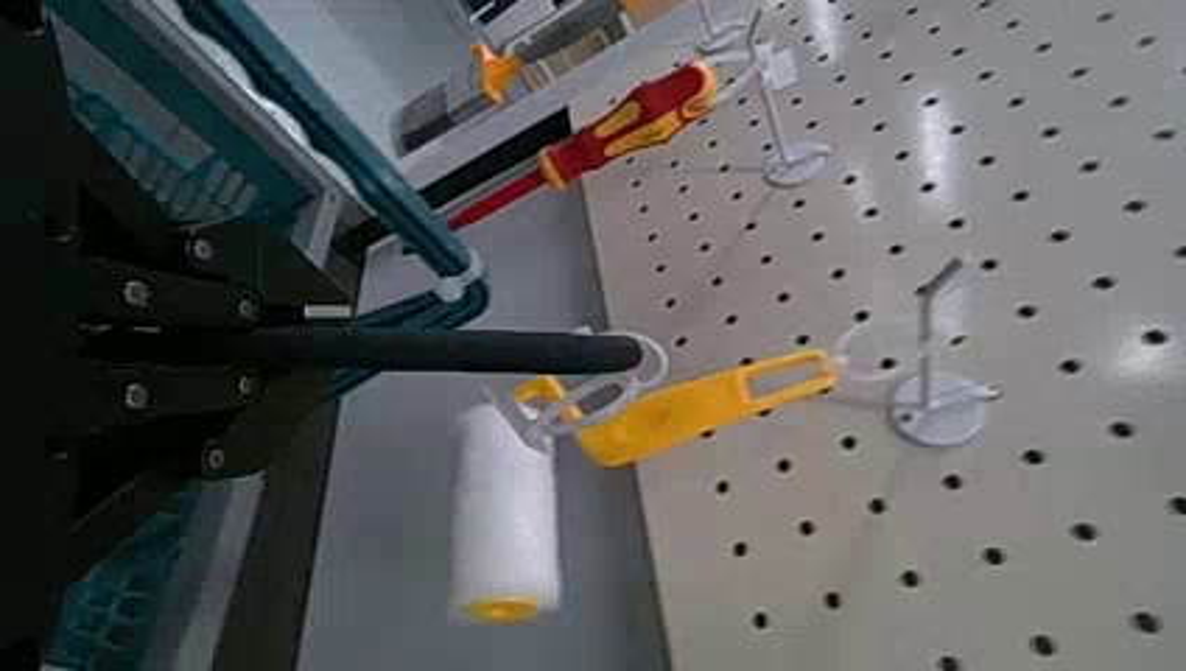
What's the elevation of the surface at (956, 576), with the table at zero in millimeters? about 28 mm
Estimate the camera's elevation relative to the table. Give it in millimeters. about 285 mm
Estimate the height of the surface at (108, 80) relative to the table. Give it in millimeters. about 255 mm
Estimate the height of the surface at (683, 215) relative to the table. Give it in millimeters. about 27 mm
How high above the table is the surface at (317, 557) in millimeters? about 0 mm
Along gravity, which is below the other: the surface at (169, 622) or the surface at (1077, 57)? the surface at (1077, 57)
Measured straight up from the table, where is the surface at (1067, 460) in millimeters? about 27 mm
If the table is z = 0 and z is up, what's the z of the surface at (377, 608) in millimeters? about 0 mm
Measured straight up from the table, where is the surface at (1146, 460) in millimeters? about 27 mm
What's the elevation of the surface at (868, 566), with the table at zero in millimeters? about 28 mm
